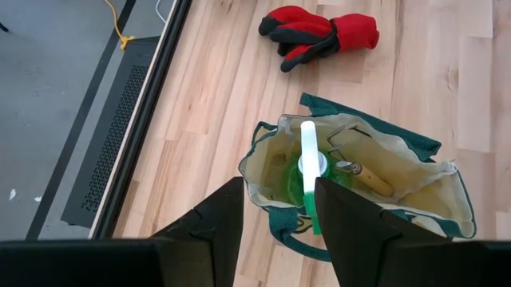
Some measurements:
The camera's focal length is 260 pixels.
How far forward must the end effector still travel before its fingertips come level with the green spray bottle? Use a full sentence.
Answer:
Measured along the approach axis, the fingertips are short of the green spray bottle by 9.2 centimeters.
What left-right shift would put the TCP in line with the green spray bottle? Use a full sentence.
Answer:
Measured left/right from the fingertips, the green spray bottle sits 3.0 centimeters to the right.
